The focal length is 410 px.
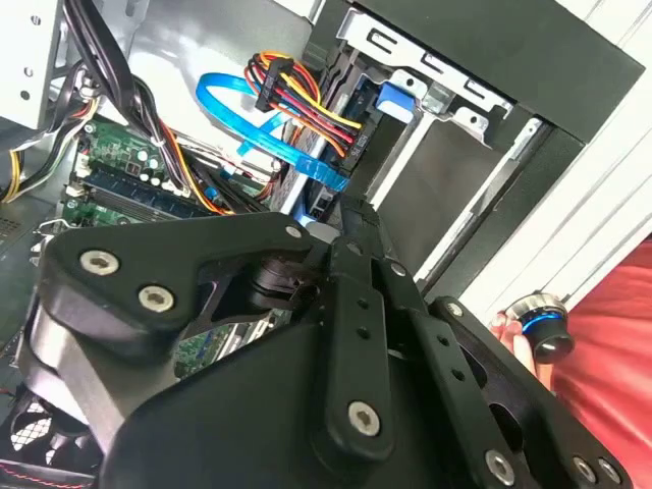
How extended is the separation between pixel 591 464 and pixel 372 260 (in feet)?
0.238

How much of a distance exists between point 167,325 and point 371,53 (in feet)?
0.453

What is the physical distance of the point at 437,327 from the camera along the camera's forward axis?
9.7cm

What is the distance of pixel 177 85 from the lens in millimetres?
320

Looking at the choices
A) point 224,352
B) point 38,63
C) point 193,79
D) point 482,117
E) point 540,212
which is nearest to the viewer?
point 38,63

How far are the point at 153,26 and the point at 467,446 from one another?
1.106 ft

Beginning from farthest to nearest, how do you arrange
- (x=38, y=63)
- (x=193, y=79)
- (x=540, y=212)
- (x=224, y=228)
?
(x=540, y=212), (x=193, y=79), (x=38, y=63), (x=224, y=228)

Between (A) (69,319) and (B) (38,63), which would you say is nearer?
(A) (69,319)

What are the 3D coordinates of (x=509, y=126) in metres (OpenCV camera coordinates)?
(0.083, -0.052, 0.180)

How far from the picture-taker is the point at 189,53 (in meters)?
0.309

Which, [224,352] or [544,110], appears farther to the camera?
[224,352]

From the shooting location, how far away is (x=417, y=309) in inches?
4.24

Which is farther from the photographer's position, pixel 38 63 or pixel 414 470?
pixel 38 63

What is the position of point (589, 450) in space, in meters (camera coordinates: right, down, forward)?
(0.055, 0.043, 0.083)

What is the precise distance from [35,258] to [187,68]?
0.674 ft

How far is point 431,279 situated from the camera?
0.722 feet

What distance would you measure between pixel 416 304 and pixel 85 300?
7.9 cm

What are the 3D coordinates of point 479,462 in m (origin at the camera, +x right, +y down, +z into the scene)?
(0.025, 0.035, 0.064)

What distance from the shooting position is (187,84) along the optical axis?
32.1 cm

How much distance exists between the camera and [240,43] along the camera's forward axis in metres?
0.308

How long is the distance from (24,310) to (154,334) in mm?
416

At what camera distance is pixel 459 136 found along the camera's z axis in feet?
0.893

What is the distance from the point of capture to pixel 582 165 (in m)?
0.386
